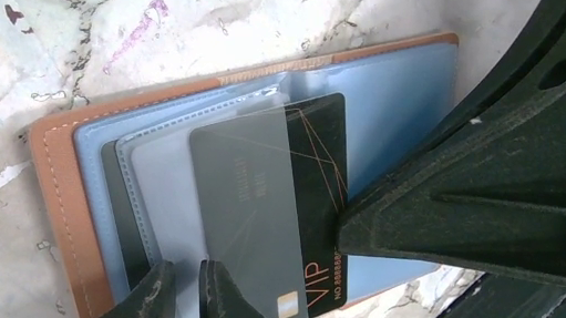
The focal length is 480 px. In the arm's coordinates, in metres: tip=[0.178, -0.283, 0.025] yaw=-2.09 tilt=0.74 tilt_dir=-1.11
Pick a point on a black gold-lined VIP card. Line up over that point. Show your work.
Black gold-lined VIP card: pixel (268, 161)
Where the gripper would land: (183, 266)
Gap right in the picture ≈ 0.030 m
Gap up in the picture ≈ 0.032 m
Picture right, in the arm's axes = (cos(yaw), sin(yaw)) = (cos(-2.09), sin(-2.09)) = (-0.496, -0.868)
Picture up, in the arm's axes = (-sin(yaw), cos(yaw)) = (0.868, -0.496)
Move = gap right × picture right + gap up × picture up = 0.030 × (-0.496, -0.868) + 0.032 × (0.868, -0.496) = (0.013, -0.042) m
New position = tip + move = (0.178, -0.283) + (0.013, -0.042) = (0.191, -0.325) m
Distance to move = √(0.013² + (-0.042)²) = 0.044 m
Lined up already (within 0.02 m)? 0.044 ≥ 0.02, so no
